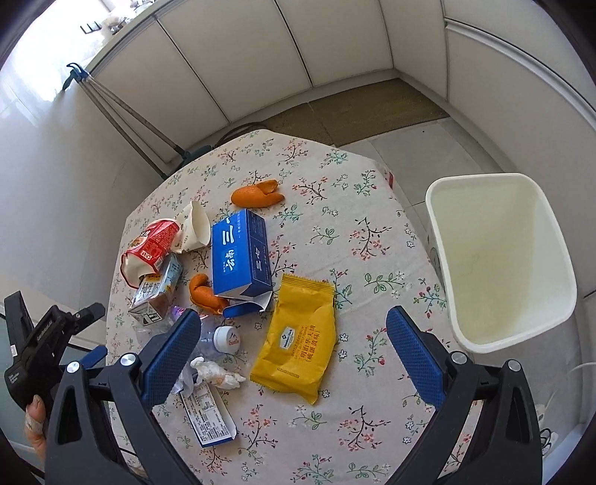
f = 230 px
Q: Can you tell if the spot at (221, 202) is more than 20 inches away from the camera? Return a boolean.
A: False
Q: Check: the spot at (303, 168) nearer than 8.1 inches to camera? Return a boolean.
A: False
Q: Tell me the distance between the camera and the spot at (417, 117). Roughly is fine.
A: 26 inches.
